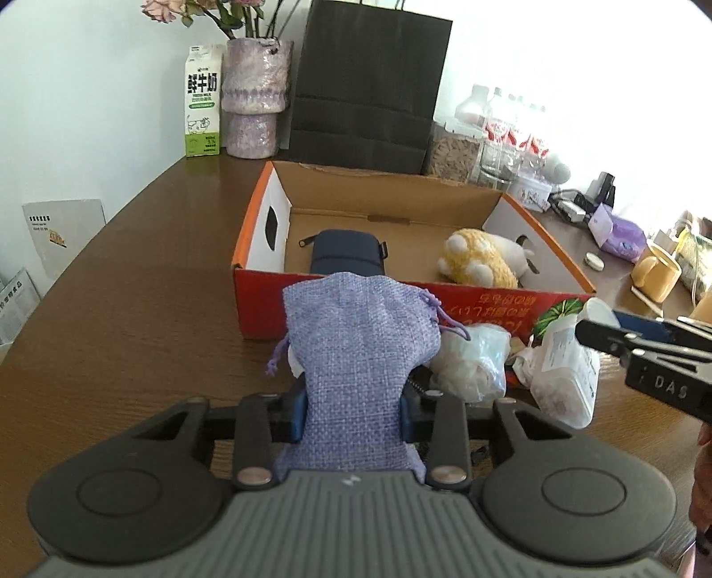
Question: Quick one: depth of the dark blue case near column 344, row 253? (Unit: inches)
Answer: 12.4

Question: Estimate the distance between the camera and the purple burlap drawstring pouch near column 356, row 356. (Unit: inches)
Answer: 5.2

Question: How far away from the viewer does point column 166, row 202 sit? (Unit: inches)
Answer: 16.7

Question: the depth at point column 357, row 171? (Unit: inches)
Answer: 15.8

